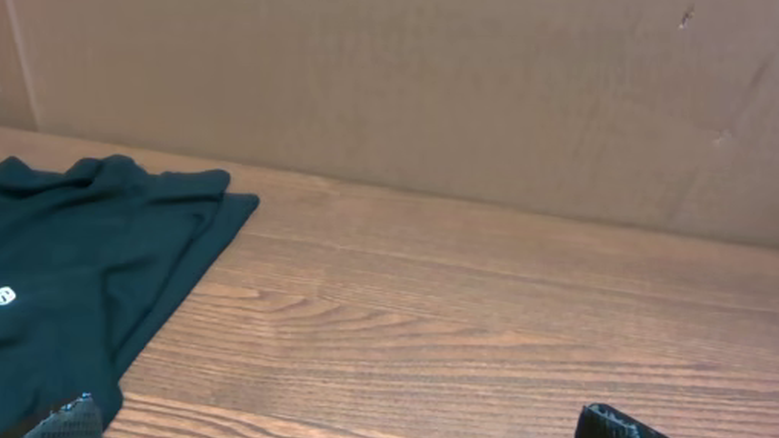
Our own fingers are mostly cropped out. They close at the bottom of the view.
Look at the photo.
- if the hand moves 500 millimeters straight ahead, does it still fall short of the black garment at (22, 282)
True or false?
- False.
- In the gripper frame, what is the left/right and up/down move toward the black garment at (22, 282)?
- Left by 232 millimeters, down by 110 millimeters.
